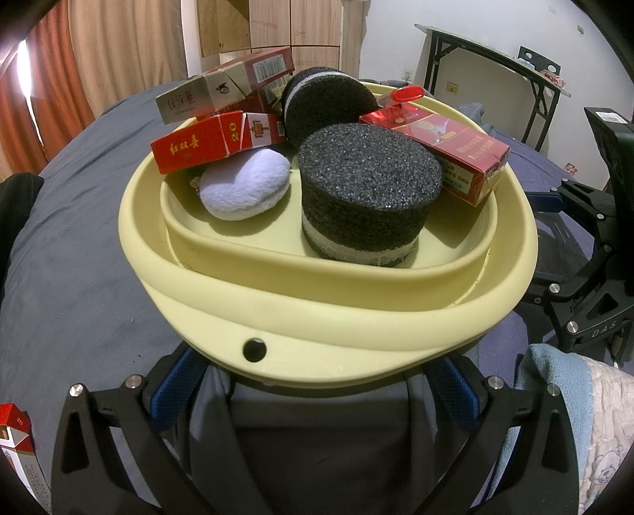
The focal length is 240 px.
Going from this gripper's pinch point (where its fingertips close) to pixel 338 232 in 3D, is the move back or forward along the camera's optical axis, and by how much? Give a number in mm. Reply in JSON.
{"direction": "back", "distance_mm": 40}

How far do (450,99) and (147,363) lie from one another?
2073 millimetres

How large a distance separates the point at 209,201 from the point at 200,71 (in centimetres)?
219.8

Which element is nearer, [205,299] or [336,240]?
[205,299]

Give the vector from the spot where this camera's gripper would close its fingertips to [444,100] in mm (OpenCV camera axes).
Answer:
(991, -1243, 1212)

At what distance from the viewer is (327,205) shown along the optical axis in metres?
0.08

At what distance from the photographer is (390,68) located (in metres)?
1.35

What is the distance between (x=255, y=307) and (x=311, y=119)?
113 millimetres

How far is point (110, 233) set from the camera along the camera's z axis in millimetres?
128

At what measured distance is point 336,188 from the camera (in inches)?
3.19

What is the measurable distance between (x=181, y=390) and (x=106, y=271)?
0.322 ft

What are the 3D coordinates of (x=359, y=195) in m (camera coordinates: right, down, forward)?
(0.015, -0.022, 0.079)

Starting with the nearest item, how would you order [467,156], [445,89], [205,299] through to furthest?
[205,299] < [467,156] < [445,89]

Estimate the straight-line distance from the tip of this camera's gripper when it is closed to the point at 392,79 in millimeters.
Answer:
2020

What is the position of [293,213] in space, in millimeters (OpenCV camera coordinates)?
(-10, -25, 125)

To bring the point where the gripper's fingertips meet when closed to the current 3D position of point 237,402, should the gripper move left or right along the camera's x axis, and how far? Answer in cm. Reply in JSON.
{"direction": "left", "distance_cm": 3.0}

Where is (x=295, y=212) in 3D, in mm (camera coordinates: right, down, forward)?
(-9, -25, 125)

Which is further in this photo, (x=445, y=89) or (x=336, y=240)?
(x=445, y=89)

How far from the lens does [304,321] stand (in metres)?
0.06

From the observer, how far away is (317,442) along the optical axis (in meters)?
0.07

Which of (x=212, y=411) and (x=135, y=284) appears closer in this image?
(x=212, y=411)

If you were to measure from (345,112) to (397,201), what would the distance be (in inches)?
3.18

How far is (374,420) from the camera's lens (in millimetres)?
79

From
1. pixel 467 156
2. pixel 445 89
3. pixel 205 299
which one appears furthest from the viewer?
pixel 445 89

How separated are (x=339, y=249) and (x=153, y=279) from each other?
0.07 metres

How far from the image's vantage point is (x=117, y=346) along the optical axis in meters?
0.09

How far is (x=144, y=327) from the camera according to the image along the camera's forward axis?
9.5 cm
